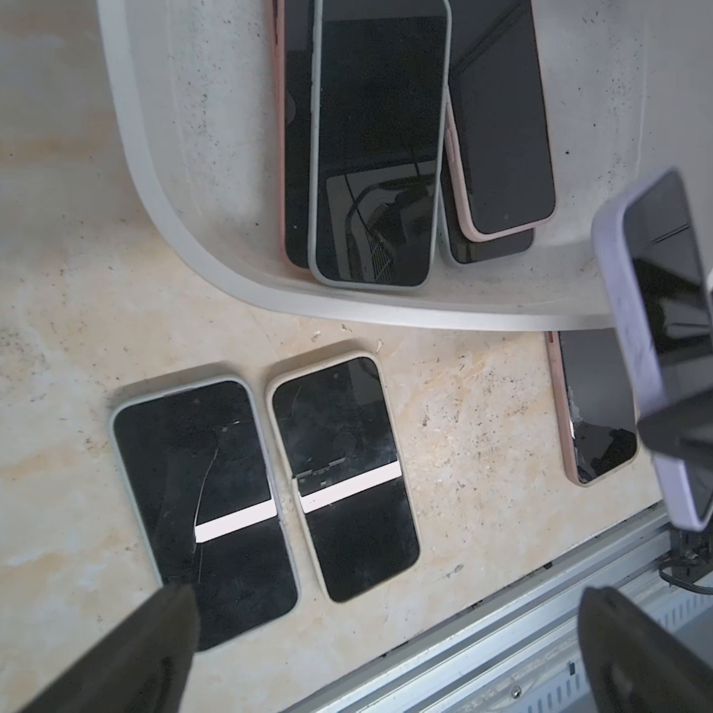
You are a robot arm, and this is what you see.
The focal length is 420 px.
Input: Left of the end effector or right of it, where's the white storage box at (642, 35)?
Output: right
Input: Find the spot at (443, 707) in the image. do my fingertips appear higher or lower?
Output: higher
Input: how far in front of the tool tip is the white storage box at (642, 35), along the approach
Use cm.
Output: 31.0 centimeters
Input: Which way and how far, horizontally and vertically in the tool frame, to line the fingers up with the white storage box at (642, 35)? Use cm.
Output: right by 19.9 centimeters; up by 14.9 centimeters
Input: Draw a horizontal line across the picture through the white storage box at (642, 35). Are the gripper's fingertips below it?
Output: yes
